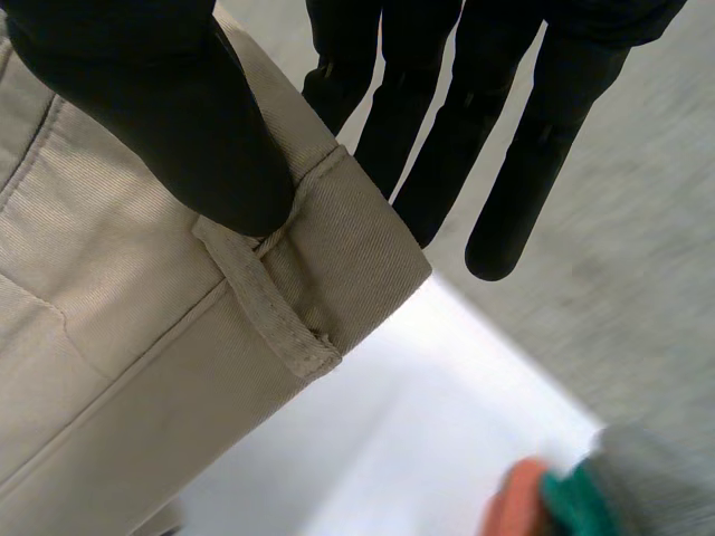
### Looking at this photo, what's the depth of point (617, 210)? Reply in plain English.
About 22.2 inches.

### depth check: point (617, 217) beyond point (249, 474)?
Yes.

### How far would I have to move to get from point (617, 210) to point (656, 223) in a straight line? Reply in plain English.
I get 1.9 inches.

